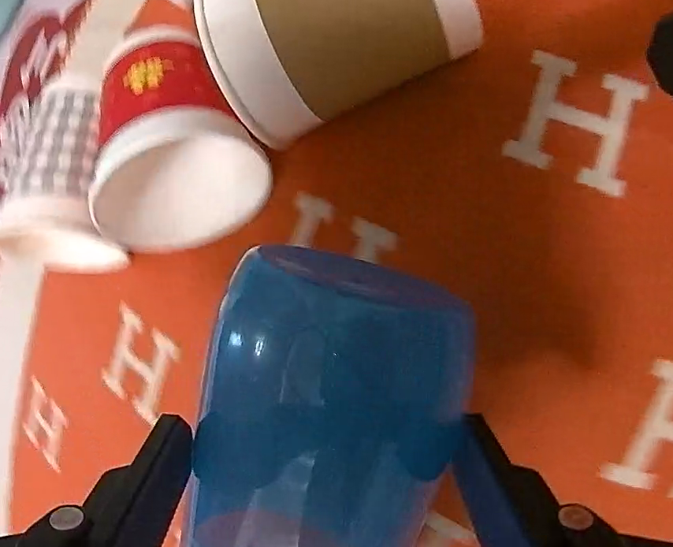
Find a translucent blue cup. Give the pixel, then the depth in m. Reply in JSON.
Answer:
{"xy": [327, 448], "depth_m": 0.093}

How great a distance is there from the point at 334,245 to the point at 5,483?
0.34 meters

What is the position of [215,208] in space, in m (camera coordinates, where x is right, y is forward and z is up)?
(-0.051, 0.201, 0.028)

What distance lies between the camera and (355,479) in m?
0.10

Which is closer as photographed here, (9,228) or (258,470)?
(258,470)

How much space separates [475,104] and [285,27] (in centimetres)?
7.7

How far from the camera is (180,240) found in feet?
0.68

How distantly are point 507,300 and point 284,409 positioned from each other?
0.10 meters

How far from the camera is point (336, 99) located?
0.16 meters

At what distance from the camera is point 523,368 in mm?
158

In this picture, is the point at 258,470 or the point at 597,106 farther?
the point at 597,106

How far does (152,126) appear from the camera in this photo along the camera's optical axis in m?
0.15

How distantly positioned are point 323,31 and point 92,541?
0.480 ft

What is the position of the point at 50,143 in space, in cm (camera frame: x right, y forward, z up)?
(-13.3, 19.2, 6.2)

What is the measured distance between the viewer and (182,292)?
222mm

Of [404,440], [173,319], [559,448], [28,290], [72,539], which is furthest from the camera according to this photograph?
[28,290]

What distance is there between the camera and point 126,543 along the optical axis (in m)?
0.07

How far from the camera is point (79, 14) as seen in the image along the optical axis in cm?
29.8
